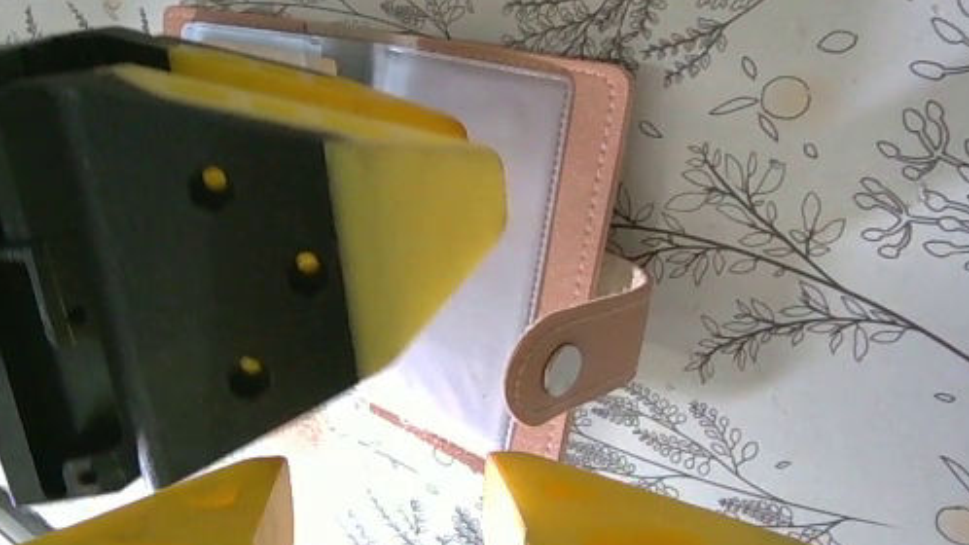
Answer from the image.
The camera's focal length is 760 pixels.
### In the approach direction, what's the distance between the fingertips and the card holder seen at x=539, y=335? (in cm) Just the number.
3.9

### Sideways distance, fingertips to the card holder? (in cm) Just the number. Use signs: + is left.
-2.7

